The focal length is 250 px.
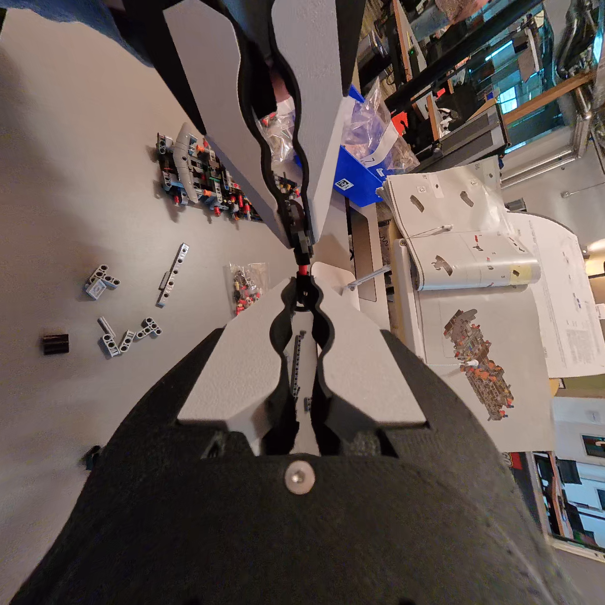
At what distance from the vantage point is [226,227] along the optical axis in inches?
15.26

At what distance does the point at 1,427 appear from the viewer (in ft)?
0.655

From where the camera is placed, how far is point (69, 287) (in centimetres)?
24.4

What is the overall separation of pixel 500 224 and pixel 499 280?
11.4cm

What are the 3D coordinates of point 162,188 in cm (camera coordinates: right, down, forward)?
(-18.0, -14.7, 32.7)

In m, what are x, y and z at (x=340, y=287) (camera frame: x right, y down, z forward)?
(0.087, -0.034, 0.575)

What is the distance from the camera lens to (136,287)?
0.937 ft

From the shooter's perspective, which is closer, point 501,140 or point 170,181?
point 170,181

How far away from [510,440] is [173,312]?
1.673 feet

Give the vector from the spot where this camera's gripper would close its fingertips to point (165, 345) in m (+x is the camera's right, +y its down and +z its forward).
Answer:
(-0.160, 0.065, 0.143)

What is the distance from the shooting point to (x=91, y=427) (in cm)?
23.7

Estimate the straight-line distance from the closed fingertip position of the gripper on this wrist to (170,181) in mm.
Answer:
270

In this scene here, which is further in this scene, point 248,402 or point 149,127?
point 149,127

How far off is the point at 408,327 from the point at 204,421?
0.381m

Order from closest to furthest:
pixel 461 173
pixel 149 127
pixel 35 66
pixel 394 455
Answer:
pixel 394 455 → pixel 35 66 → pixel 149 127 → pixel 461 173

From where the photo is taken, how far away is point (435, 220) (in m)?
0.438

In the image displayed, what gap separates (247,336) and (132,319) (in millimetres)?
251

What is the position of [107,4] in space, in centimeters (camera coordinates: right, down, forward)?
(-11.2, -17.1, 14.6)

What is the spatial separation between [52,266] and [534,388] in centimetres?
62.8

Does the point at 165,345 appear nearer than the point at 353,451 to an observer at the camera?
No

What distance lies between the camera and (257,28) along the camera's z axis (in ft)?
0.382

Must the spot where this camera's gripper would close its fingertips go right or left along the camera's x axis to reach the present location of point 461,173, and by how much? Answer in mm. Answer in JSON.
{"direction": "right", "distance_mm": 289}

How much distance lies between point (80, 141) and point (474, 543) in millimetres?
411

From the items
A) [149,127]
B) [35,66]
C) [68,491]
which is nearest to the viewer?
[68,491]

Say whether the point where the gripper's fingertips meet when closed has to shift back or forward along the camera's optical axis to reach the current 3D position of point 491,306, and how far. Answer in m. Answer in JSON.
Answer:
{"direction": "forward", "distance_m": 0.252}

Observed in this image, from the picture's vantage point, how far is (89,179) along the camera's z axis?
273 mm

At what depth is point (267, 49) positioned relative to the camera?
0.124 meters
